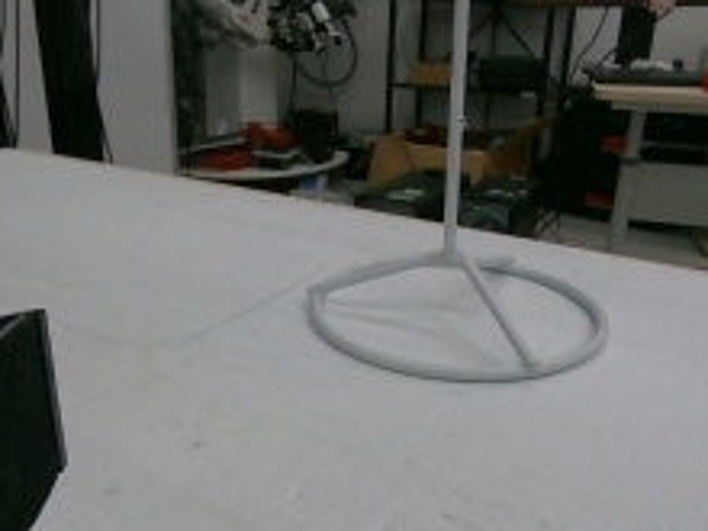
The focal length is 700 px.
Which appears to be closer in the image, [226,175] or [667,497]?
[667,497]

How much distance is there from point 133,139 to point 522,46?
5.770 feet

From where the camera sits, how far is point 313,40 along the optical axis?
3126 millimetres

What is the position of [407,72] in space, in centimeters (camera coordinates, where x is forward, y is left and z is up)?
(352.6, -25.6, 94.6)

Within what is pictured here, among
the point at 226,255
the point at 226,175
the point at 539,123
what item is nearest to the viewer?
the point at 226,255

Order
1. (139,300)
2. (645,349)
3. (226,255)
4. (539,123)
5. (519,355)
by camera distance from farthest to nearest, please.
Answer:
(539,123) → (226,255) → (139,300) → (645,349) → (519,355)

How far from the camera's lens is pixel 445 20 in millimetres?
3391

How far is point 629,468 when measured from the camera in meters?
0.224

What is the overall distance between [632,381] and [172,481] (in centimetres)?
17.9

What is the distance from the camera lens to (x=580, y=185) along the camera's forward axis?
286.3 centimetres

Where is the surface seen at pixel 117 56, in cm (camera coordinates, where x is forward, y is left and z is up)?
(242.9, 82.3, 72.5)

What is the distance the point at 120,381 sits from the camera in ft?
0.866

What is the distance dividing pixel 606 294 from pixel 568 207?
105.16 inches

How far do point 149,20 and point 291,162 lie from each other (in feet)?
2.870

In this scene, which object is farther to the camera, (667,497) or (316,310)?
(316,310)

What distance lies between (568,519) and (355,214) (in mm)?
320

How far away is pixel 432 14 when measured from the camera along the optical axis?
3409mm

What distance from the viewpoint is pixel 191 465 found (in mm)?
216

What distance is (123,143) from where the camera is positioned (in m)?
2.525

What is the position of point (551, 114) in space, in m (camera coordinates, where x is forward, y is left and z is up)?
(3.009, -0.821, 0.627)

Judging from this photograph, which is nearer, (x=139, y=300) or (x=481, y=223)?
(x=139, y=300)

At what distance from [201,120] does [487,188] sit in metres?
1.876

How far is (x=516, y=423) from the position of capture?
246 mm
